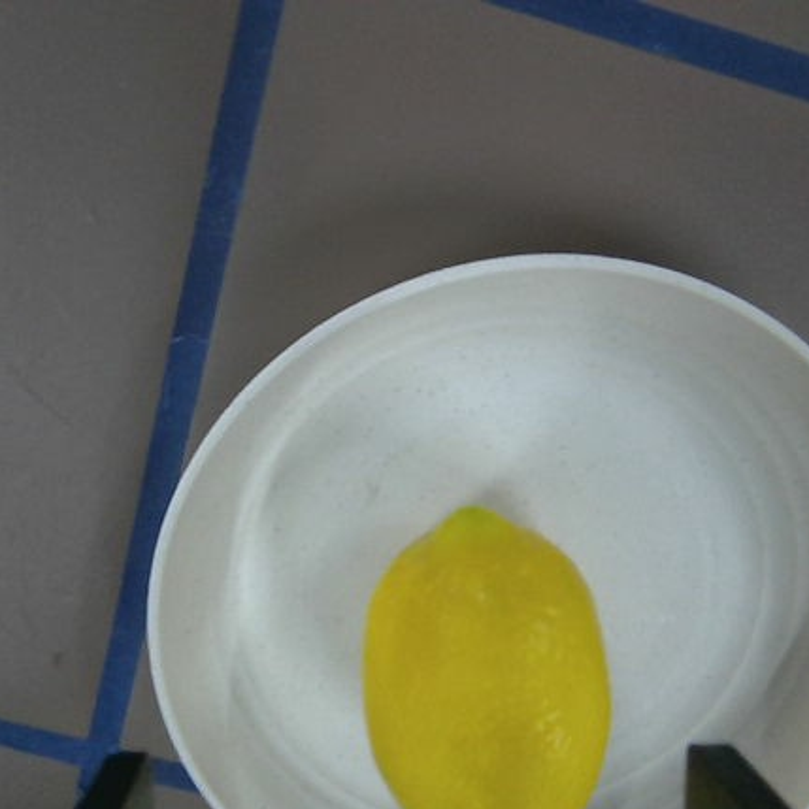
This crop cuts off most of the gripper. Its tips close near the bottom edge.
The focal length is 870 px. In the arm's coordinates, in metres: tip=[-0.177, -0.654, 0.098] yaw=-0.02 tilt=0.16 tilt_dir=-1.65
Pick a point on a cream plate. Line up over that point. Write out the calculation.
Cream plate: at (306, 568)
Spot straight below the gripper: (404, 664)
Offset right in the picture ~ -0.025 m
Offset up in the picture ~ 0.003 m
Picture right, in the arm's axes = (cos(yaw), sin(yaw)) = (cos(-0.02), sin(-0.02)) = (1.000, -0.020)
Picture up, in the arm's axes = (-sin(yaw), cos(yaw)) = (0.020, 1.000)
Move = offset right * picture right + offset up * picture up = -0.025 * (1.000, -0.020) + 0.003 * (0.020, 1.000) = (-0.025, 0.004) m
Target = tip + move = (-0.177, -0.654) + (-0.025, 0.004) = (-0.202, -0.650) m
Distance to move = sqrt((-0.025)**2 + 0.004**2) = 0.025 m
Lined up already (within 0.02 m)? 0.025 >= 0.02, so no
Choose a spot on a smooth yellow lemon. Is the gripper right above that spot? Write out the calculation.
Smooth yellow lemon: at (487, 679)
Spot straight below the gripper: (404, 664)
Offset right in the picture ~ 0.018 m
Offset up in the picture ~ 0.000 m
Picture right, in the arm's axes = (cos(yaw), sin(yaw)) = (cos(-0.02), sin(-0.02)) = (1.000, -0.020)
Picture up, in the arm's axes = (-sin(yaw), cos(yaw)) = (0.020, 1.000)
Move = offset right * picture right + offset up * picture up = 0.018 * (1.000, -0.020) + 0.000 * (0.020, 1.000) = (0.018, 0.000) m
Target = tip + move = (-0.177, -0.654) + (0.018, 0.000) = (-0.159, -0.654) m
Distance to move = sqrt(0.018**2 + 0.000**2) = 0.018 m
Lined up (within 0.02 m)? 0.018 < 0.02, so yes
